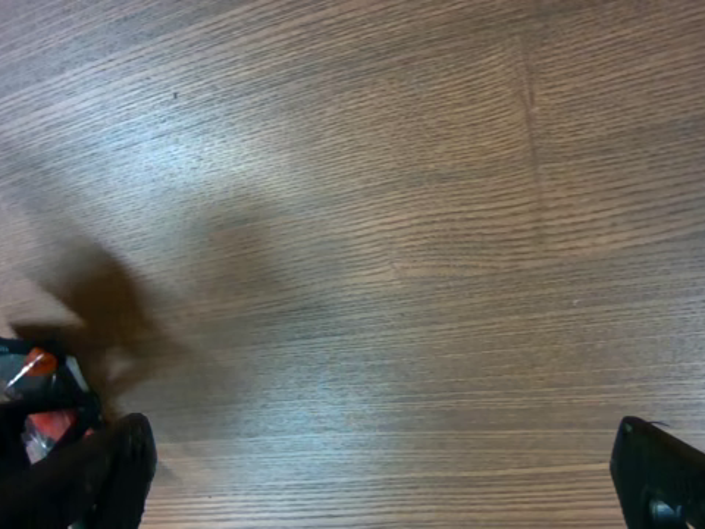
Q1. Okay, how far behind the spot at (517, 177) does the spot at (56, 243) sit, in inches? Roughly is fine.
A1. That's about 3 inches.

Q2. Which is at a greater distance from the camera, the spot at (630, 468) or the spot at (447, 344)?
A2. The spot at (447, 344), it's more distant.

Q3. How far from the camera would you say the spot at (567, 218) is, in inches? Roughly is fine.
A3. Estimated at 8 inches.

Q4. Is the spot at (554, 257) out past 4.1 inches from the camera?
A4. yes

